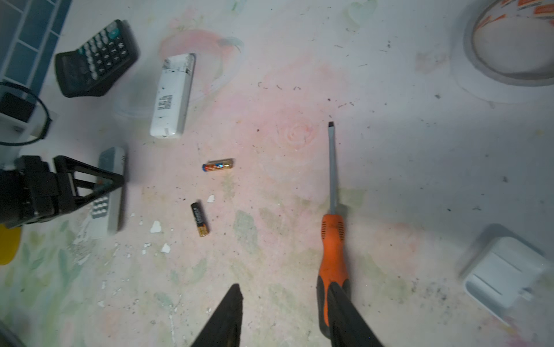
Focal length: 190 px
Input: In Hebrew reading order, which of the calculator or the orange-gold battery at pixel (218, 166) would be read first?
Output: The orange-gold battery
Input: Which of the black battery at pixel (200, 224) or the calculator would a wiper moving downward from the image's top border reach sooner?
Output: The calculator
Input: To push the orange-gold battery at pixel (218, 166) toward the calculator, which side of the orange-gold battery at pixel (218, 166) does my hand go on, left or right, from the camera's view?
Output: Right
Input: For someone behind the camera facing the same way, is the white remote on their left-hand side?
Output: Yes
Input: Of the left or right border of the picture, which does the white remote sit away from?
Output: Right
